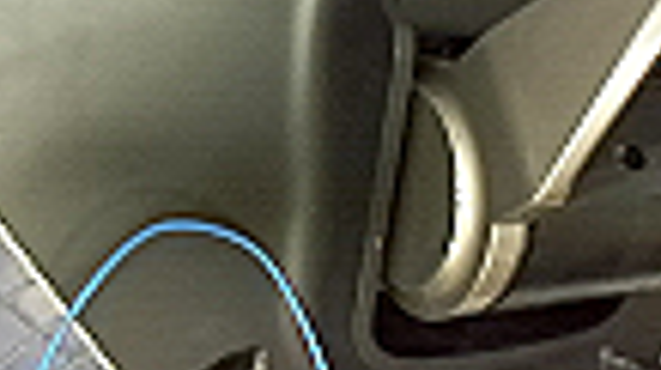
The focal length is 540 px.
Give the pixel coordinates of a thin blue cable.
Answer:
(118, 257)

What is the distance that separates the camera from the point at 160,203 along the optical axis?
256 millimetres

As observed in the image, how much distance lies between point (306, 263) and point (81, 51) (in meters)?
0.148

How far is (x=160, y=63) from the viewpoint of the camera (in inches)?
9.64

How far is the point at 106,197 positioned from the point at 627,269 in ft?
0.797

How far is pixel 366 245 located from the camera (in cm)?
26.6

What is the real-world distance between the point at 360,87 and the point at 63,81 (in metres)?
0.132

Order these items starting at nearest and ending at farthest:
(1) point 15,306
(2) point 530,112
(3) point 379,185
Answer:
(2) point 530,112 → (3) point 379,185 → (1) point 15,306

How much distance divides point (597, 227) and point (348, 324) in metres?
0.128

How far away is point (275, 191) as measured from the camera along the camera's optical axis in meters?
0.277

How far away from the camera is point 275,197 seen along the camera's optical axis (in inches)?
10.94

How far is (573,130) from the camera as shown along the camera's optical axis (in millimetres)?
188

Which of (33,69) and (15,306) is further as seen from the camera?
(15,306)

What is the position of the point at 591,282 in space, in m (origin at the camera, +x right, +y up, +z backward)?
(0.120, -0.045, -0.254)

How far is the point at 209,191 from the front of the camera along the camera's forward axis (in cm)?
26.4

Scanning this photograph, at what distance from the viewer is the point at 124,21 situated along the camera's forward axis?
23.5 cm

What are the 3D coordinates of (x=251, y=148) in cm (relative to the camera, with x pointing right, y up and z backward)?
(-3.9, 1.8, -26.9)

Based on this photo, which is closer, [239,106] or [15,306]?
[239,106]
